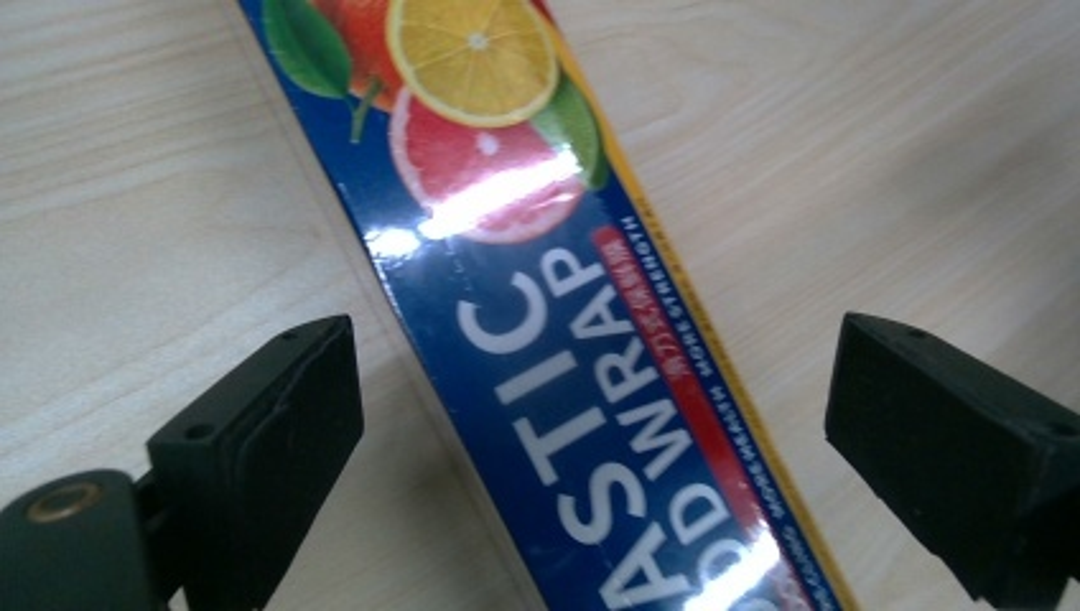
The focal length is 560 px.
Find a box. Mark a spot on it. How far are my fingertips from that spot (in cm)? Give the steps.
Where the fingertips would meet: pixel (587, 342), depth ~ 11.4 cm
Box: pixel (574, 344), depth ~ 9.1 cm
Ahead = object depth - fingertip depth = 9.1 - 11.4 = -2.3 cm
Right of the fingertips ~ -0.4 cm
Down from the fingertips ~ -0.1 cm
Distance = sqrt(ahead**2 + right**2 + down**2) = sqrt((-2.3)**2 + (-0.4)**2 + (-0.1)**2) = 2.3 cm
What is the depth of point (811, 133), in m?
0.18
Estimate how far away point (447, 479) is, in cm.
13.3
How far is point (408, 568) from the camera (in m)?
0.13
